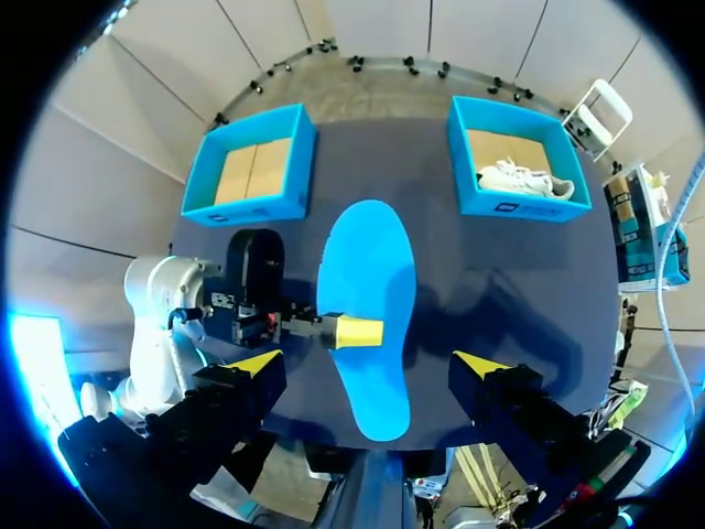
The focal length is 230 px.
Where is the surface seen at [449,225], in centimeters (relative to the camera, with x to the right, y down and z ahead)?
(20.6, -11.5, 55.5)

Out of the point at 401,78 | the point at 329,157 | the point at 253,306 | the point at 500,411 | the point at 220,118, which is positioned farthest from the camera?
the point at 220,118

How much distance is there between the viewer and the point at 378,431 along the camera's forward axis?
0.718 feet

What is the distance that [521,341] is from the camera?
1.641 ft

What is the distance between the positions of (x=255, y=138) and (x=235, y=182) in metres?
0.163

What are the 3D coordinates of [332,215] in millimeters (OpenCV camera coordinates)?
(-95, -145, 591)

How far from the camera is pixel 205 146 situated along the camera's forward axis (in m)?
0.538

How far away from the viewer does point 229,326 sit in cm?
18.0

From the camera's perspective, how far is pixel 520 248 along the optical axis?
526 mm

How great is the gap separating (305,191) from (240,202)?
0.182 meters

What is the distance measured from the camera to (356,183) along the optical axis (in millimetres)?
594

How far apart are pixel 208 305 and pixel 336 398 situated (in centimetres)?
46.8

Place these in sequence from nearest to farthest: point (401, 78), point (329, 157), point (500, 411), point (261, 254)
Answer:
point (500, 411), point (261, 254), point (329, 157), point (401, 78)

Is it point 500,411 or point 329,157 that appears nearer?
point 500,411

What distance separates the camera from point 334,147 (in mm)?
616

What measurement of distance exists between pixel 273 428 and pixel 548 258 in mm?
945

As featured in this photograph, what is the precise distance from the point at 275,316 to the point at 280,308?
0.051 feet

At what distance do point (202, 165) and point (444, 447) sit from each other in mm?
1122

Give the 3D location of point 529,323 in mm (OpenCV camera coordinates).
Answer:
(430, 140, 502)

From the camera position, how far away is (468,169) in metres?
0.447

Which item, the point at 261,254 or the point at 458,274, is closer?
the point at 261,254

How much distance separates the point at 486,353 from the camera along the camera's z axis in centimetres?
51.0

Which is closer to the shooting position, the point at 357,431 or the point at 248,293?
the point at 248,293
